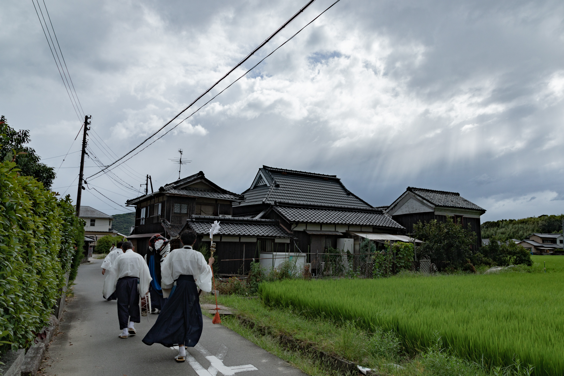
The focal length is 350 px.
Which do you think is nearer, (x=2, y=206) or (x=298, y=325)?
(x=2, y=206)

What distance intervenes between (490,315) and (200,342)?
191 inches

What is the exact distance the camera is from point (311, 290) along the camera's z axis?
8.29m

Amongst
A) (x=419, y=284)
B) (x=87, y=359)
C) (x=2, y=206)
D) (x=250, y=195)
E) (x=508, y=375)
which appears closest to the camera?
(x=2, y=206)

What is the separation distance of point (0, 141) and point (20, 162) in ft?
6.77

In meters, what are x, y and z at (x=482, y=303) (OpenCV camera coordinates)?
(4.04, 2.32, 7.04)

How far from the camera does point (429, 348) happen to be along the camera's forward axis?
13.6ft

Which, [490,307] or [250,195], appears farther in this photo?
[250,195]

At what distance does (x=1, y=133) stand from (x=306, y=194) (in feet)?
69.8

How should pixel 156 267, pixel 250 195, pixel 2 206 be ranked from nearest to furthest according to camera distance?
pixel 2 206 → pixel 156 267 → pixel 250 195

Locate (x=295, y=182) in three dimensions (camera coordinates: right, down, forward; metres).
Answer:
(1.00, -0.39, 25.02)

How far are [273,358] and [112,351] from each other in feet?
8.11

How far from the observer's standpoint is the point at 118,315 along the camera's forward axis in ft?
20.4

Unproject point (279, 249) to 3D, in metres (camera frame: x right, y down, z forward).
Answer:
(-0.11, 3.17, 18.06)

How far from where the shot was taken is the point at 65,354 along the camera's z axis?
16.9 feet

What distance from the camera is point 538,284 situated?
10828 millimetres

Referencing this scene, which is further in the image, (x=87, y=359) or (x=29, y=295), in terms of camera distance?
(x=87, y=359)

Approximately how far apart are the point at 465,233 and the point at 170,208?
1730 centimetres

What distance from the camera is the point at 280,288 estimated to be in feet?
28.5

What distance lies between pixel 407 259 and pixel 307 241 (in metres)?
5.30

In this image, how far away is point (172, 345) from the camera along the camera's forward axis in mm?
4977

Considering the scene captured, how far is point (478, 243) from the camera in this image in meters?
25.1

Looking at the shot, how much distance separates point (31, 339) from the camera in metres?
3.68
